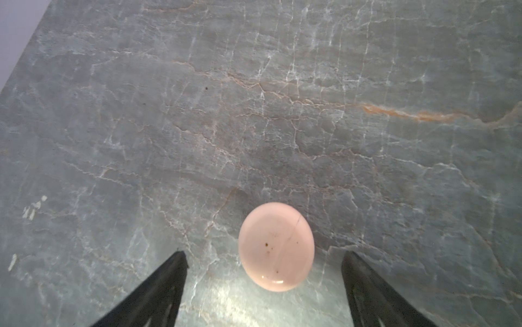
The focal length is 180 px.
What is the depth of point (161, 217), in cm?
15.7
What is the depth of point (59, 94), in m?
0.211
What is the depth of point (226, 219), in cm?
14.3
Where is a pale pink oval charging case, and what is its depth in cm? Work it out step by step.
Position in the image: (276, 237)
Opposite edges: (238, 247), (314, 247)
Size in pixels = 314 − 238 = 76 px
True size ≈ 4.8 cm
Depth = focal length × true size / size in pixels = 180 × 4.8 / 76 = 11.4 cm
